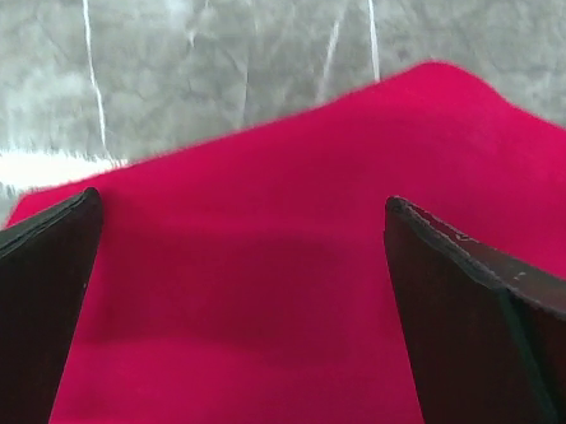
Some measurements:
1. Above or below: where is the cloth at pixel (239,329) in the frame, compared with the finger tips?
below
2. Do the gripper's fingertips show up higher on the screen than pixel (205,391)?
yes
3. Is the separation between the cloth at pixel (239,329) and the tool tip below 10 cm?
yes
